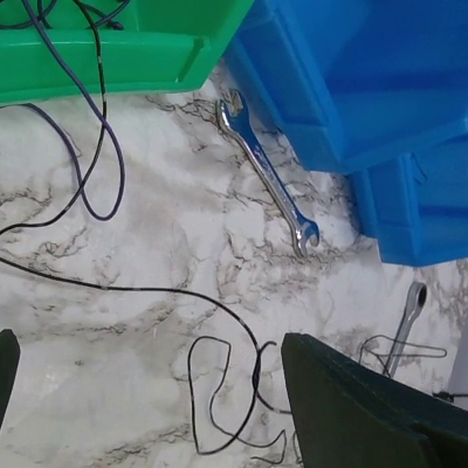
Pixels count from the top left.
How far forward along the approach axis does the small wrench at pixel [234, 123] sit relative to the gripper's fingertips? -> The small wrench at pixel [234, 123] is 176 millimeters ahead.
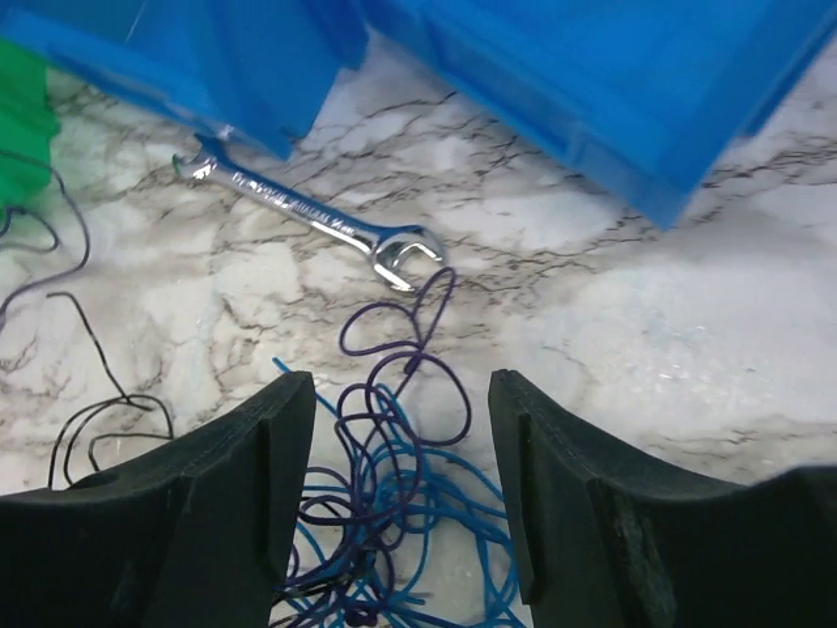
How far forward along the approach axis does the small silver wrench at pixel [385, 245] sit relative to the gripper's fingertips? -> The small silver wrench is 84 millimeters ahead.
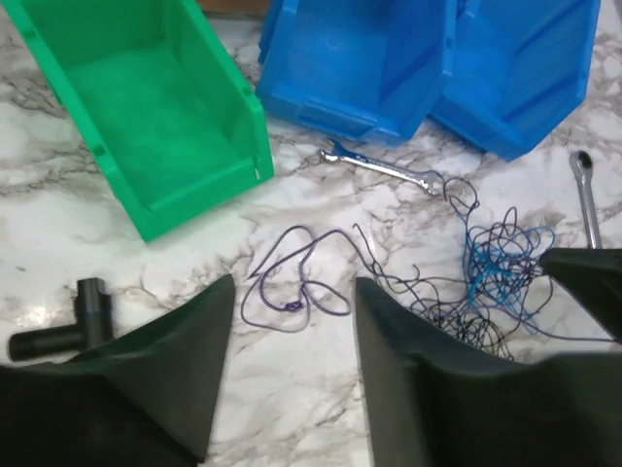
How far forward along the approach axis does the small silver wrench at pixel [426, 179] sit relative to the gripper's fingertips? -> The small silver wrench at pixel [426, 179] is 240 millimeters ahead.
